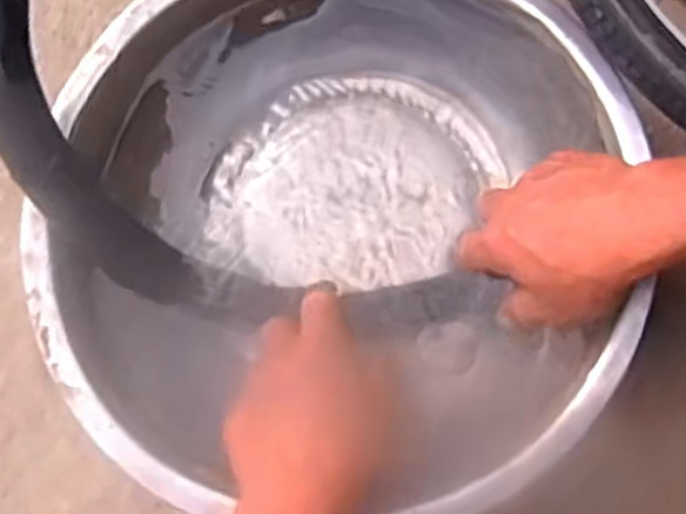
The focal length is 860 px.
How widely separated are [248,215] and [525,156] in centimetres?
19.5

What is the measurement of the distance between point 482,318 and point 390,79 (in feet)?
0.599

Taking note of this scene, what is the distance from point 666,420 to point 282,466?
0.985 ft

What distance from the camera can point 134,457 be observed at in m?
0.528

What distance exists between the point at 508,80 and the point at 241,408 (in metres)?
0.274

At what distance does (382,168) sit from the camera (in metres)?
0.607

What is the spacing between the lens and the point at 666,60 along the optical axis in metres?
0.489

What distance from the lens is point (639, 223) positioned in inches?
16.52

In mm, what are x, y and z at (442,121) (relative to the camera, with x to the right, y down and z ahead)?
(71, -97, 607)

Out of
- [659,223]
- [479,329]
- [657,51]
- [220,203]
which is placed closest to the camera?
[659,223]

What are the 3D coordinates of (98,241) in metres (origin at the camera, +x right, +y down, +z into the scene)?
(-0.146, -0.011, 0.541)

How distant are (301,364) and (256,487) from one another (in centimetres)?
7.2

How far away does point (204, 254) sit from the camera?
0.597 metres

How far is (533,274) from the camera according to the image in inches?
18.56

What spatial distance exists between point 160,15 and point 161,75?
40 mm

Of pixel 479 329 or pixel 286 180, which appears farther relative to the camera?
pixel 286 180

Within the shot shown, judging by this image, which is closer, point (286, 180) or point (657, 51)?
point (657, 51)

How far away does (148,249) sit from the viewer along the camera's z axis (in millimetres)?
553

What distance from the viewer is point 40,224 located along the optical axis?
0.543 meters

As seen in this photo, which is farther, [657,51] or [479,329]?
[479,329]

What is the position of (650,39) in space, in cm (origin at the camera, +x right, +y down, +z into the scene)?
(18.2, -12.9, 48.9)

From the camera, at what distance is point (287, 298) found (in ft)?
1.863

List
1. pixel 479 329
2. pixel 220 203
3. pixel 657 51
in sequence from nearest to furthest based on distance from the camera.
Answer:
1. pixel 657 51
2. pixel 479 329
3. pixel 220 203
